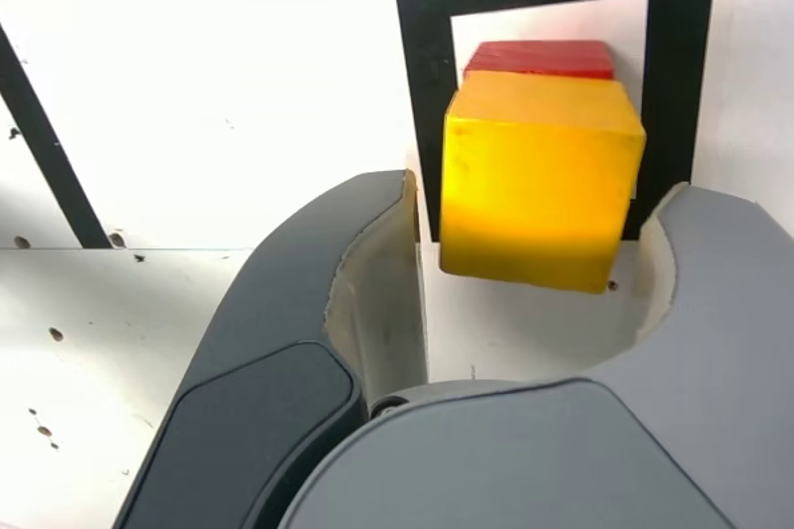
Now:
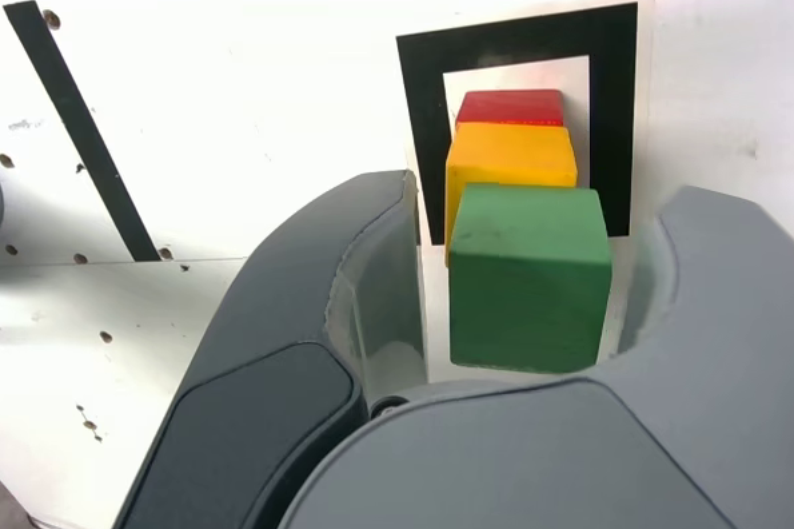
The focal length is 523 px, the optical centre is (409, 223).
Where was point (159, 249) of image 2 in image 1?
[109, 234]
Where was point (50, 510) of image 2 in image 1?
[9, 519]
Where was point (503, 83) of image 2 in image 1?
[530, 31]
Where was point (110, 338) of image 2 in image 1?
[60, 336]
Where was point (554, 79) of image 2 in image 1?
[598, 27]
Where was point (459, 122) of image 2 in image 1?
[469, 71]
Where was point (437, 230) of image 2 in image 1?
[438, 223]
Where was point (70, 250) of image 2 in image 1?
[9, 232]
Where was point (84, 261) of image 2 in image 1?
[26, 245]
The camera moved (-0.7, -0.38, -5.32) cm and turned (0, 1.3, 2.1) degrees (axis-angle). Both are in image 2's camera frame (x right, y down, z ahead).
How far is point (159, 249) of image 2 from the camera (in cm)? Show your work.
Match in image 1: (109, 234)
Lens distortion: small
With the camera's turn undone = (109, 234) rotated by (0, -1.3, -2.1) degrees = (94, 246)
Disparity in x = 94 − 159 = -65 px
Pixels from centre = 94 − 409 = -315 px
Depth = (focal length × move right − pixels from centre × move ahead) ÷ disparity = (523 × (-0.7) − (-315) × (-5.32)) ÷ (-65) = (-366.1 − 1675.8) ÷ (-65) = -2041.9 ÷ (-65) = 31.4 cm
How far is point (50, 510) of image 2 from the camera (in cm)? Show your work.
Match in image 1: (9, 519)
Lens distortion: small
With the camera's turn undone = (9, 519) rotated by (0, -1.3, -2.1) degrees = (1, 539)
Disparity in x = 1 − 50 = -49 px
Pixels from centre = 1 − 409 = -408 px
Depth = (focal length × move right − pixels from centre × move ahead) ÷ disparity = (523 × (-0.7) − (-408) × (-5.32)) ÷ (-49) = (-366.1 − 2170.56) ÷ (-49) = -2536.66 ÷ (-49) = 51.8 cm
